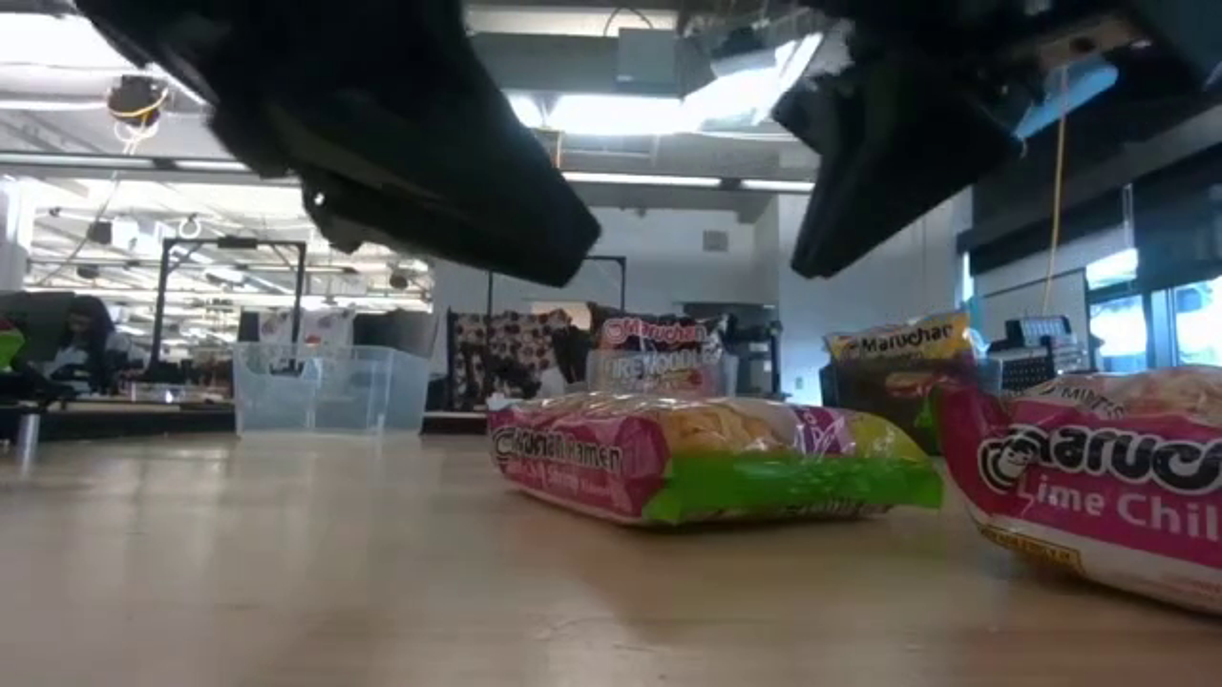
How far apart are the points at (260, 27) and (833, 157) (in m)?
0.209
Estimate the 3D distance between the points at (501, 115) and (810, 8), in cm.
17.2
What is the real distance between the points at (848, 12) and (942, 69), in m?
0.062
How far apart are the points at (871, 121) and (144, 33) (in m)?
0.229
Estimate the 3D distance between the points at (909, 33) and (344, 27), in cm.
21.7
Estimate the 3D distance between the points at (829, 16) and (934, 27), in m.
0.047
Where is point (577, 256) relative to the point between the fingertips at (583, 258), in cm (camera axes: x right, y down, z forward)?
-0.1, 0.2, -1.7
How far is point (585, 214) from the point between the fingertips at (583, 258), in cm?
1.9
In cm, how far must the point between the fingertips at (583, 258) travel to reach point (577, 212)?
2.0
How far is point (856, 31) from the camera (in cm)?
26.5
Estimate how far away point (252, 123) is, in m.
0.170
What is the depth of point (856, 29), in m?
0.266
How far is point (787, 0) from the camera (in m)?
0.257
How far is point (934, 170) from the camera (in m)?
0.235
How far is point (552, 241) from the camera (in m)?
0.163
